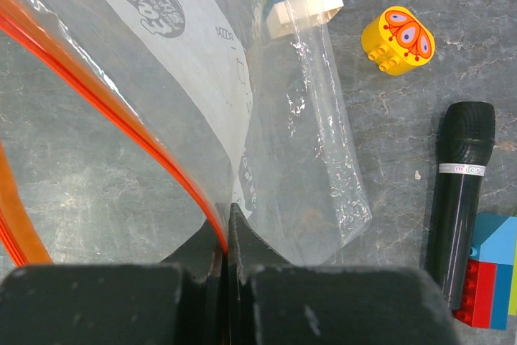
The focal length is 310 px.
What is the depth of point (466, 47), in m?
0.333
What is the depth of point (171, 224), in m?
0.290
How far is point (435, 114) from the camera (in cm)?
32.8
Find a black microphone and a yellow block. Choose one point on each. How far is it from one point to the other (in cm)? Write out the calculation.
Black microphone: pixel (467, 132), depth ≈ 29.1 cm
Yellow block: pixel (397, 39), depth ≈ 28.8 cm
Difference across the image ≈ 11.0 cm
Depth difference = 29.1 - 28.8 = 0.3 cm
Straight-line distance = √(difference across the image² + depth difference²) = √(11.0² + 0.3²) = 11.0 cm
